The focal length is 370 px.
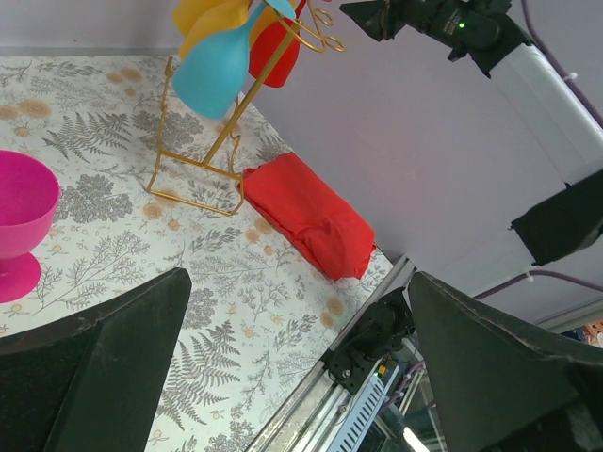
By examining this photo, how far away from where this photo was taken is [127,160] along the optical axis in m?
0.608

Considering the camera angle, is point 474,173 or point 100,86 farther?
point 474,173

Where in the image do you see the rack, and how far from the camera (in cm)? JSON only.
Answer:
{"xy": [161, 127], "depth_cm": 67.4}

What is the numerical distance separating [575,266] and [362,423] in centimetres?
53.5

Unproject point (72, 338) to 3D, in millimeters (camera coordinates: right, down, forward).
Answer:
(-50, 23, 77)

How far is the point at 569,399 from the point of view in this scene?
60 mm

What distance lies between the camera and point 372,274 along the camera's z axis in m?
0.806

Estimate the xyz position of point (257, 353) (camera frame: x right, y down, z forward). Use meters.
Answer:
(-0.069, 0.184, 0.548)

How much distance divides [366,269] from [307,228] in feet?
0.563

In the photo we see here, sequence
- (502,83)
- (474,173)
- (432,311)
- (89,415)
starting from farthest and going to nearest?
(474,173) → (502,83) → (432,311) → (89,415)

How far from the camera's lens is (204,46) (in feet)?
1.473

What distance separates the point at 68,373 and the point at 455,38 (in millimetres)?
570

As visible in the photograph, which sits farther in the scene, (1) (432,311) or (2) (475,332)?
(1) (432,311)

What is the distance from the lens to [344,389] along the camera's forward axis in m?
0.597

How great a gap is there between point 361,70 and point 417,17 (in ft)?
0.937

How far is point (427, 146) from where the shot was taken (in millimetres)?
786

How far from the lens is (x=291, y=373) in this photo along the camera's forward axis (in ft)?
1.841

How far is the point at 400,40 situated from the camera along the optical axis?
731mm
